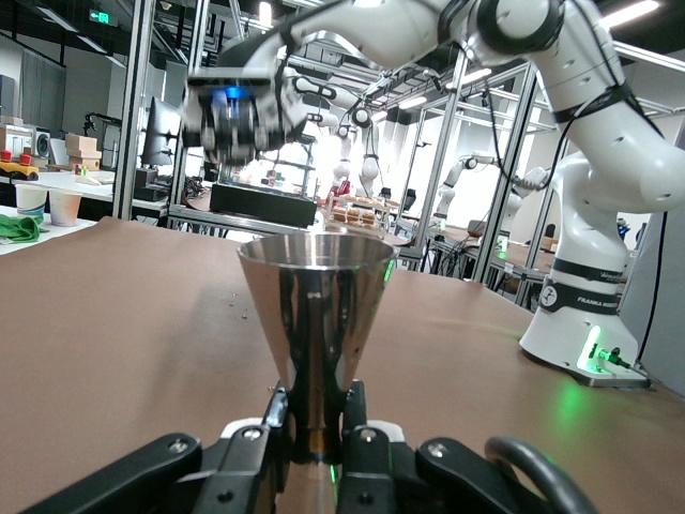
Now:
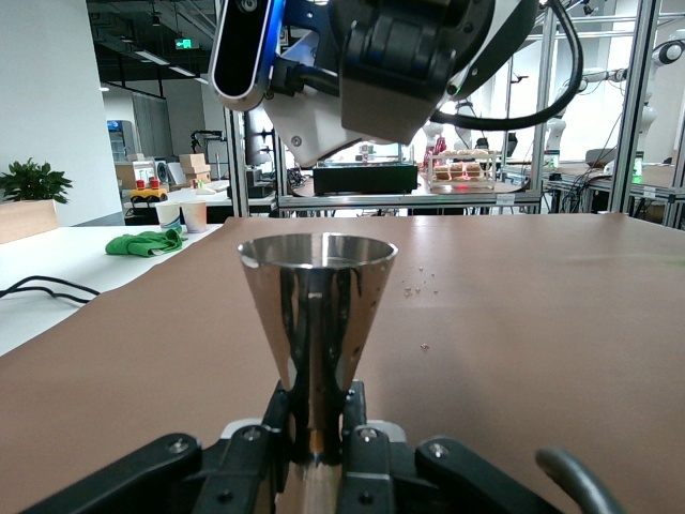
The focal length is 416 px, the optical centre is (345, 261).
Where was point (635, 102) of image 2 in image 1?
[503, 189]
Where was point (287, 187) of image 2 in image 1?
[181, 196]
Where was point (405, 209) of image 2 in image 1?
hidden
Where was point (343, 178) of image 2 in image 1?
[242, 199]
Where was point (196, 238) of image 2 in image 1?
[59, 232]
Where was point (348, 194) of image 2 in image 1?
[245, 216]
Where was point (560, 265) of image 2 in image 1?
[418, 323]
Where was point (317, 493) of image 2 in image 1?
moved
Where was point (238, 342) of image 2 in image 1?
[71, 361]
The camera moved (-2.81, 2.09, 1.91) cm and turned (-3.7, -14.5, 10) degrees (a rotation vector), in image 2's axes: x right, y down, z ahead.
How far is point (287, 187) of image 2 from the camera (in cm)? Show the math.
Match in image 1: (181, 196)
Lens distortion: small
Corrected for the turn = (181, 196) rotated by (3.7, 14.5, -10) degrees = (282, 193)
Disparity in y = 193 - 187 = 6 px, too small to triangulate
Depth ~ 199.7 cm
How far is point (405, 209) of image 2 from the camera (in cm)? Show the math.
Match in image 1: hidden, so can't triangulate
Depth ~ 187.6 cm
